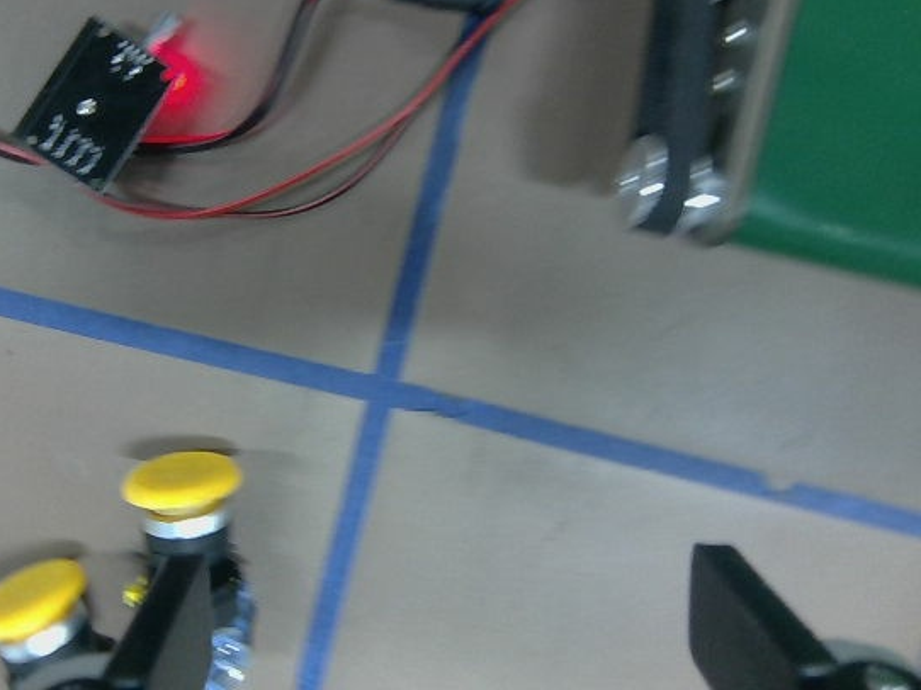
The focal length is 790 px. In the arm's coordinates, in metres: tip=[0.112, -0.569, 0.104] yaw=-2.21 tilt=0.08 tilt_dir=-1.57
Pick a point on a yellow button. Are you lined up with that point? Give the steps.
Yellow button: at (39, 595)
Spot straight below the gripper: (394, 416)
Gap right in the picture: about -0.124 m
Gap up in the picture: about -0.051 m
Picture right, in the arm's axes = (cos(yaw), sin(yaw)) = (cos(-2.21), sin(-2.21)) = (-0.597, -0.803)
Picture up, in the arm's axes = (-sin(yaw), cos(yaw)) = (0.803, -0.597)
Move = gap right * picture right + gap up * picture up = -0.124 * (-0.597, -0.803) + (-0.051) * (0.803, -0.597) = (0.033, 0.130) m
New position = tip + move = (0.112, -0.569) + (0.033, 0.130) = (0.145, -0.439) m
Distance to move = sqrt(0.033^2 + 0.130^2) = 0.134 m
Lined up (within 0.02 m)? 0.134 >= 0.02, so no
